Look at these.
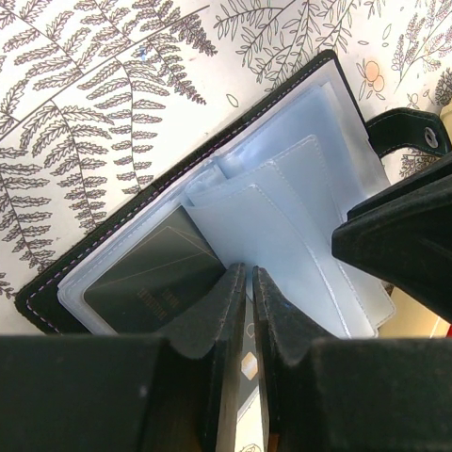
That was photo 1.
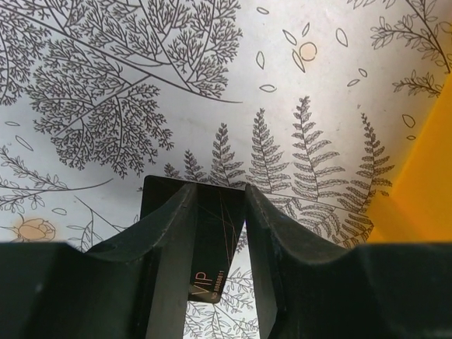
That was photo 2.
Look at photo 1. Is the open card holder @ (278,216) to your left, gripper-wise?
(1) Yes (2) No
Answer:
(2) No
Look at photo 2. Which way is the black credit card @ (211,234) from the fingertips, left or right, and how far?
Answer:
0.5 cm to the left
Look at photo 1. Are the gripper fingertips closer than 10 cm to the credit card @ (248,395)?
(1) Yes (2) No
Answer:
(1) Yes
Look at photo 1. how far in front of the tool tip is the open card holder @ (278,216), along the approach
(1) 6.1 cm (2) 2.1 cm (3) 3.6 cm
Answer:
(2) 2.1 cm
